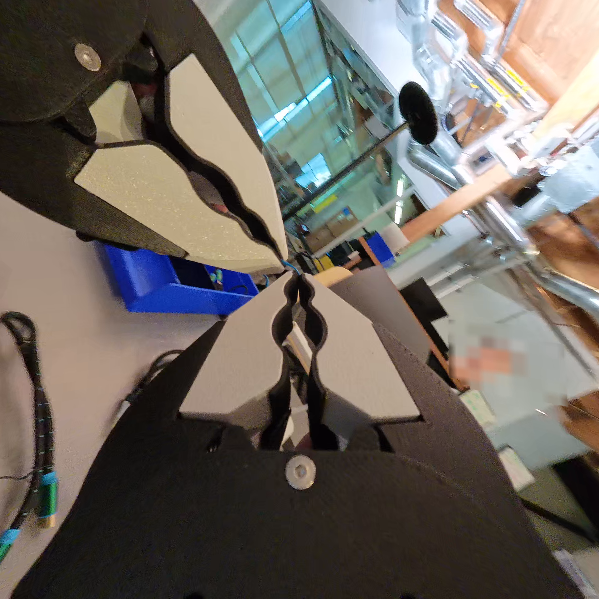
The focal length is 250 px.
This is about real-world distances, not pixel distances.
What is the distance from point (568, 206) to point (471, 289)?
236.2 cm

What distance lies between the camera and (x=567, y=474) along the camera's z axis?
499.7cm

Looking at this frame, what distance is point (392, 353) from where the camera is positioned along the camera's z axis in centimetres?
8.2

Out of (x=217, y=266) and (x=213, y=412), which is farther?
(x=217, y=266)

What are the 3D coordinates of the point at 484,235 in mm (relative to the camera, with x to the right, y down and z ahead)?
(2777, -960, 3763)

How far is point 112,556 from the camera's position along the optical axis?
0.039 metres

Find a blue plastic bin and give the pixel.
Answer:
(155, 285)

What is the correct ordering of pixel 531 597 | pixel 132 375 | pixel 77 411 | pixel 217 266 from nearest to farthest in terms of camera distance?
pixel 531 597 < pixel 217 266 < pixel 77 411 < pixel 132 375

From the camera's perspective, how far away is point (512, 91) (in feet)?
7.510

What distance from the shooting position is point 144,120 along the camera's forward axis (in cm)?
9.9

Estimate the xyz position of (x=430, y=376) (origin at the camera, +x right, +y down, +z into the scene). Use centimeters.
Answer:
(3.9, 2.3, 7.5)

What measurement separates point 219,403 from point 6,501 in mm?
305

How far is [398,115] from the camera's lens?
3.073 metres

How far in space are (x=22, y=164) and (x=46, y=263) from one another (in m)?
0.385

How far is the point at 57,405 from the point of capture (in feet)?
0.901

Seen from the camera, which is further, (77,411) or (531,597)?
(77,411)

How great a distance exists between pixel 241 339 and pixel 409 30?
399.7 centimetres

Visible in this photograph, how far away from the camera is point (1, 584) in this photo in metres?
0.190
